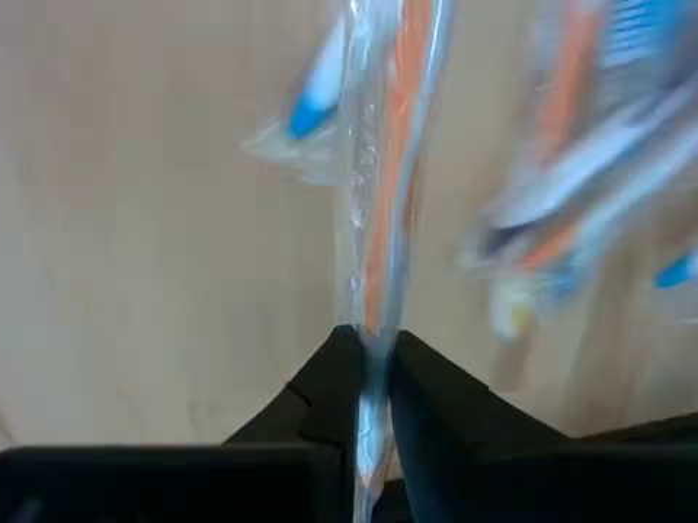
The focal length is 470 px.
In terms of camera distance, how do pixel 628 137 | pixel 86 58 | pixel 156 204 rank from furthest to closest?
pixel 628 137 → pixel 156 204 → pixel 86 58

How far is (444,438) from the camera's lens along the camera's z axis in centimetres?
6.8

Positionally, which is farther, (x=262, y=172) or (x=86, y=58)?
(x=262, y=172)

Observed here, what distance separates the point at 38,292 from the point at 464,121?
152 millimetres

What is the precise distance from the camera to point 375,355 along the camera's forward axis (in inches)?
3.99

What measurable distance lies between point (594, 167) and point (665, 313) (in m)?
0.101

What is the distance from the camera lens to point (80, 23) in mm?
121

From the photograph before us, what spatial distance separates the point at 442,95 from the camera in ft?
0.503

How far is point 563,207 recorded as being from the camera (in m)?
0.181

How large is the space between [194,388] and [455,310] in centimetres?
10.9

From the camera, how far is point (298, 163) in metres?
0.152

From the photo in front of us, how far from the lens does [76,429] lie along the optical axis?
0.575ft

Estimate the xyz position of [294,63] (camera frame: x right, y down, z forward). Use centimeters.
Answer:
(-1.6, -5.9, 13.9)

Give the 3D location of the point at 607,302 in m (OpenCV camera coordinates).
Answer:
(0.116, 0.019, 0.216)

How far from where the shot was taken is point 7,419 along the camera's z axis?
0.544 ft

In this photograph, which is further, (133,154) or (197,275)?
(197,275)

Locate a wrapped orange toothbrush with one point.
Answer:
(391, 173)

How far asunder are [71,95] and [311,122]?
6.8cm
